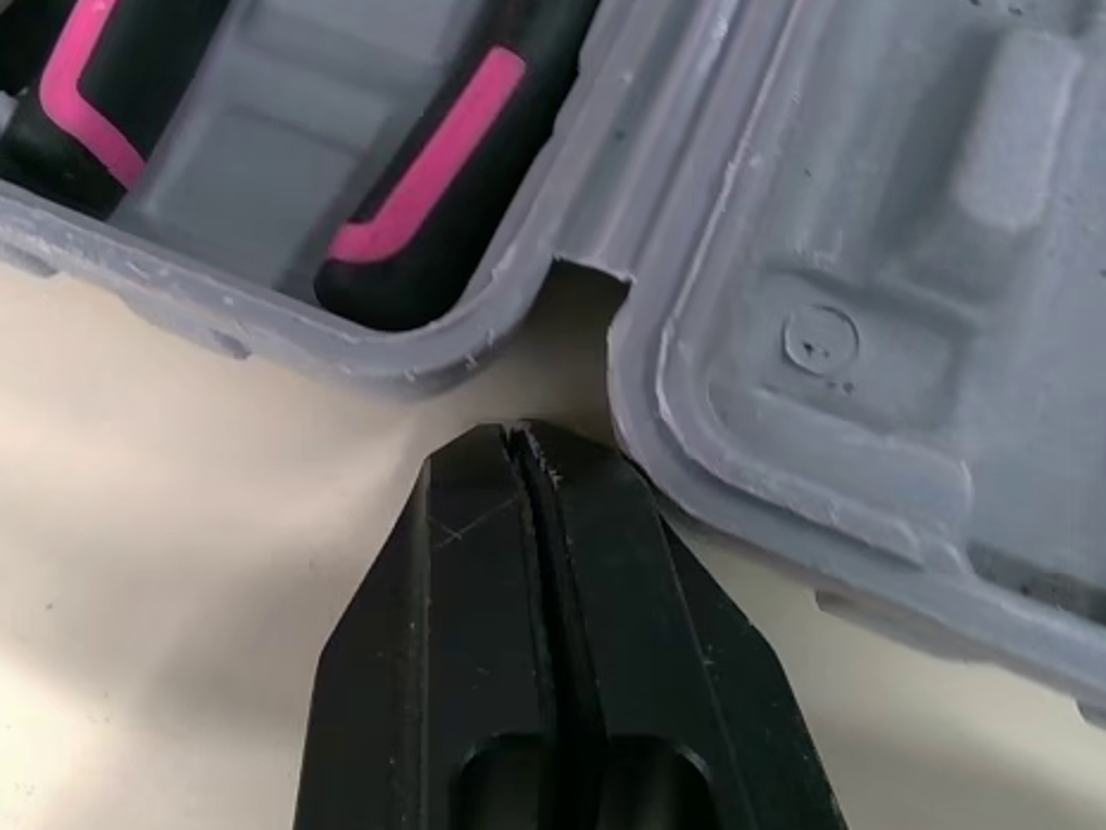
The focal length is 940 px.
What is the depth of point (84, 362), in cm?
10.4
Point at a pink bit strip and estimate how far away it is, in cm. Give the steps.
Position in the image: (372, 241)
Edges: (354, 262), (521, 60)
Apparent size = sqrt((521 - 354)^2 + (262 - 60)^2) = 262 px
Actual size: about 2.6 cm
Depth = focal length * actual size / apparent size = 940 * 2.6 / 262 = 9.3 cm
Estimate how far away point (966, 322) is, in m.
0.092
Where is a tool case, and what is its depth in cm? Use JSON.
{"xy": [864, 146], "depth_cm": 9.7}
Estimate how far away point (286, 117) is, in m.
0.101
